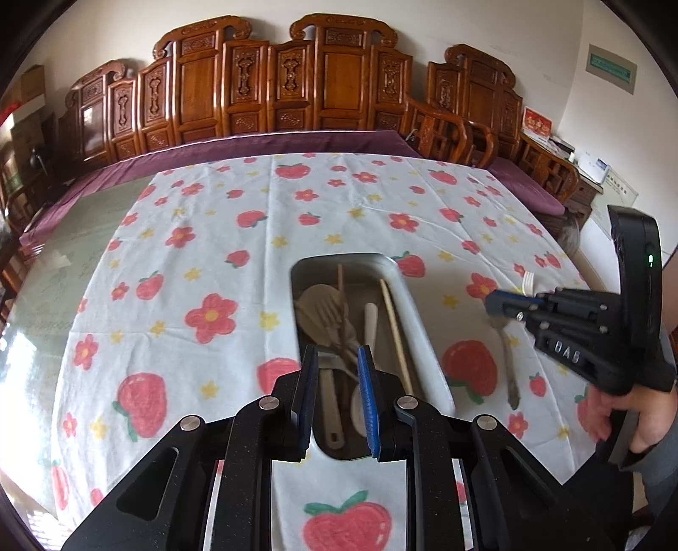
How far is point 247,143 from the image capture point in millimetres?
934

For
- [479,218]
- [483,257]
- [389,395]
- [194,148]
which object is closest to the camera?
[389,395]

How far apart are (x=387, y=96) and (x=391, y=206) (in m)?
0.984

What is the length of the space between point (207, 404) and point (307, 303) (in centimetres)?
15.4

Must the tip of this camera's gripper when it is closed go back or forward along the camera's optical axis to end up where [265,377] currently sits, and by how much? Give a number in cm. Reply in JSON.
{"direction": "forward", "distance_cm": 12.1}

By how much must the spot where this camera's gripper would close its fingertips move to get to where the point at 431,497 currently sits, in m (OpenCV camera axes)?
(0.022, 0.013, -0.088)

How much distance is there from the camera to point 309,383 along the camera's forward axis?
9.3cm

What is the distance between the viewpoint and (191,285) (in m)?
0.316

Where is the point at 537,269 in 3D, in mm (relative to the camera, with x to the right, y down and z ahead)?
(400, -38, 410)

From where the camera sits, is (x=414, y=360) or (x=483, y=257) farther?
(x=483, y=257)

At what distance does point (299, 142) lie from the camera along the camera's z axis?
949 mm

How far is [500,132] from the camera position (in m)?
1.159

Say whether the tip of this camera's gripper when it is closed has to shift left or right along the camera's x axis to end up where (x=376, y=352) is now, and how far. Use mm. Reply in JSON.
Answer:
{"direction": "right", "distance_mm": 42}

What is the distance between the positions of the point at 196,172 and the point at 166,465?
0.655 meters

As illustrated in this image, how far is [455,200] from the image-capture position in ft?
1.727

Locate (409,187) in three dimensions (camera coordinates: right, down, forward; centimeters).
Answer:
(15.8, -22.6, 53.6)

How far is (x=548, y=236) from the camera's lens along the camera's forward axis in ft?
1.646

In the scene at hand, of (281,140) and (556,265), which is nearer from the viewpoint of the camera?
(556,265)

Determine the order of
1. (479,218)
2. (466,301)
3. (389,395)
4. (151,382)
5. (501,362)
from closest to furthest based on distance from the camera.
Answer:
(389,395) → (151,382) → (501,362) → (466,301) → (479,218)

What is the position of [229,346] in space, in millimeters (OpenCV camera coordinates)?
(-121, 64, 268)

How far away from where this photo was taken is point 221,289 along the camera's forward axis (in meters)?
0.316

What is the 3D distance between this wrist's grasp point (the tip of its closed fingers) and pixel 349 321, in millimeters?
172

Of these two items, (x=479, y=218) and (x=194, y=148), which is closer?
(x=479, y=218)

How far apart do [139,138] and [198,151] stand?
1.572 ft

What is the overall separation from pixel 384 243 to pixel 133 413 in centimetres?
41.7

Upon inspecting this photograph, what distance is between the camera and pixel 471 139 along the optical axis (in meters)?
0.691

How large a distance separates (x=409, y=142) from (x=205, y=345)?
119.3cm
